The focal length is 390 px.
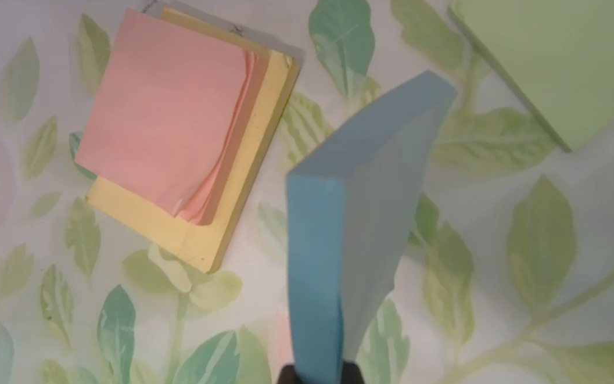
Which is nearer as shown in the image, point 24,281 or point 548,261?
point 548,261

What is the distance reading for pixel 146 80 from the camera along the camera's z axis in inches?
7.29

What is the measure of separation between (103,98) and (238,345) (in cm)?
13.2

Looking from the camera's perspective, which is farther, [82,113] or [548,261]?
[82,113]

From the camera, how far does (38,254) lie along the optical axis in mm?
229

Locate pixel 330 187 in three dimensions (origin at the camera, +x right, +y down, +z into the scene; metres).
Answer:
(0.004, -0.001, 0.066)

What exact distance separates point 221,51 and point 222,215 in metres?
0.071

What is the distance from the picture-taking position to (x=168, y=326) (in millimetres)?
209

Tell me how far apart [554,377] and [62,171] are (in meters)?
0.261

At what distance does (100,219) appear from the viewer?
0.218m

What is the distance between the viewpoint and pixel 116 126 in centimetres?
19.0

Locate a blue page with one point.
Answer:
(393, 201)

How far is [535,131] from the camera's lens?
163 millimetres

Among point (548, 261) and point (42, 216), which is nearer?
point (548, 261)

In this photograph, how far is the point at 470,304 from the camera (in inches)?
6.76

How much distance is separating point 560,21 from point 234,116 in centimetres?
14.6

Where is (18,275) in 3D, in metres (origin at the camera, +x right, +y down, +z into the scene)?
(-0.165, 0.043, 0.233)

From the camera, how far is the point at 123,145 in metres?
0.189
